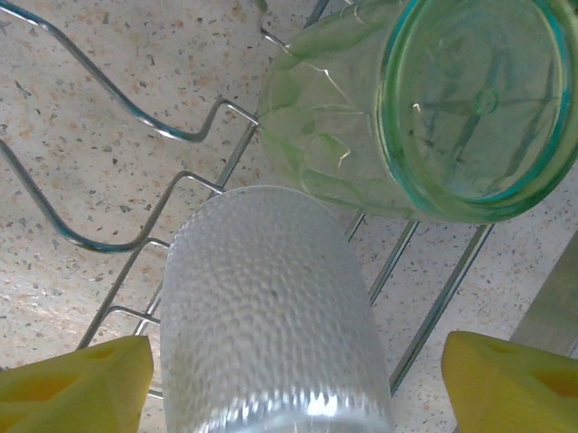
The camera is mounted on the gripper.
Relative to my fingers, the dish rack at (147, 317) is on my left.
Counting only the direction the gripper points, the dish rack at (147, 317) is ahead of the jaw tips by 6.2 centimeters.
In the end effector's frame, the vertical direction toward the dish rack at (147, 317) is down.
